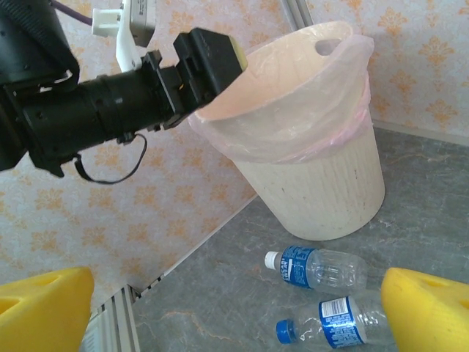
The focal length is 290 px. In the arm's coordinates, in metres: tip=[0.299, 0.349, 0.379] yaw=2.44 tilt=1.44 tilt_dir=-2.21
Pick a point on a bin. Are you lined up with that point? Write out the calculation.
Bin: pixel (322, 184)
Going straight down, the gripper lands: below the picture
Error right in the picture ≈ 0.032 m
Error up in the picture ≈ 0.283 m
Picture right, in the arm's axes = (cos(yaw), sin(yaw)) = (cos(2.44), sin(2.44)) = (-0.764, 0.645)
Picture up, in the arm's axes = (-sin(yaw), cos(yaw)) = (-0.645, -0.764)
Move = error right × picture right + error up × picture up = 0.032 × (-0.764, 0.645) + 0.283 × (-0.645, -0.764) = (-0.207, -0.196) m
New position = tip + move = (0.299, 0.349) + (-0.207, -0.196) = (0.092, 0.153) m
Length of the move = √((-0.207)² + (-0.196)²) = 0.285 m
Lined up (within 0.02 m)? 0.285 ≥ 0.02, so no
